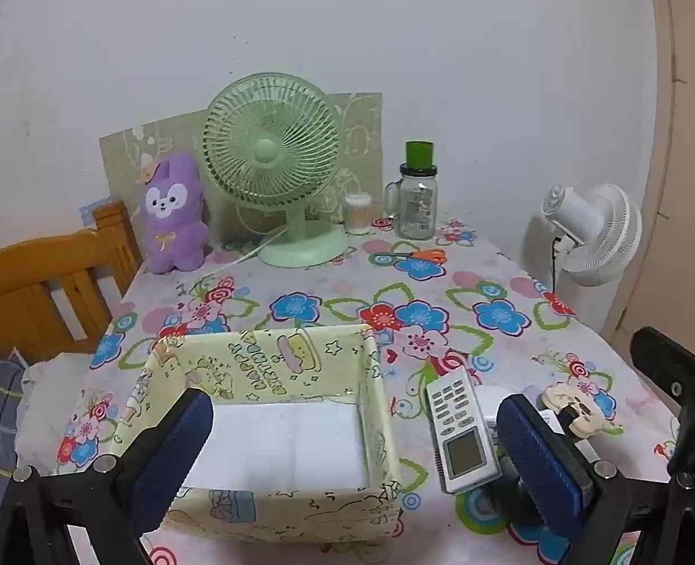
What depth would a depth sensor at the camera report for the surface at 249,351? Measure in cm. Digits only. 29.1
Is the surface at 463,327 farther from the camera than the surface at 457,535? Return a boolean. true
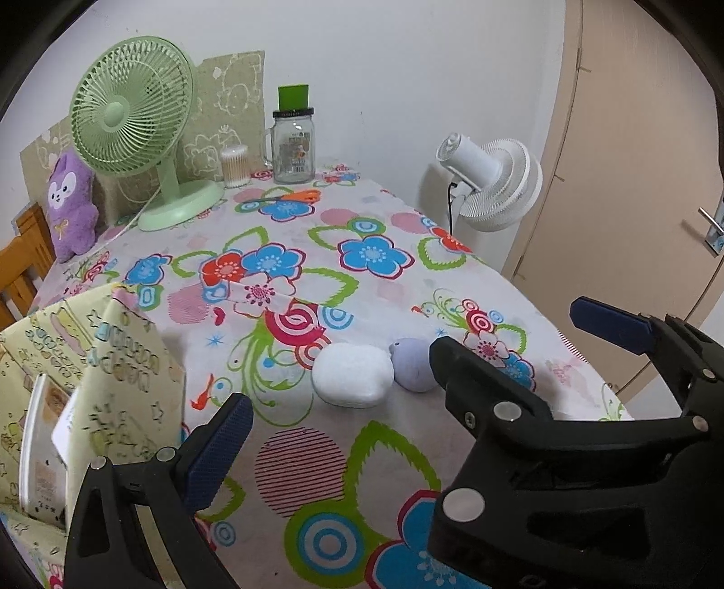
What depth would a depth sensor at the camera report for the surface at 298,433? Measure in cm. Digits only. 16.5
Is the surface at 384,501 farther from the camera than the surface at 571,272? Return a boolean. false
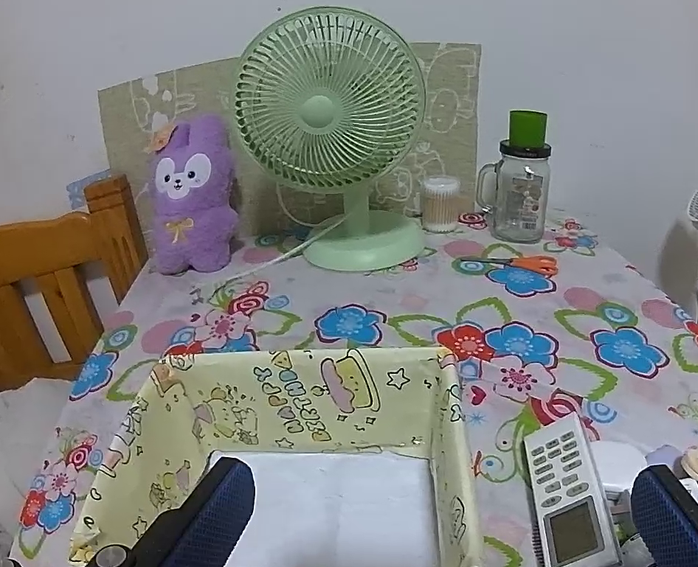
What depth would a depth sensor at the camera report for the surface at 128,498? Measure in cm. Digits only. 21.8
Is the surface at 348,16 farther from the camera than the surface at 623,74? Return a boolean. false
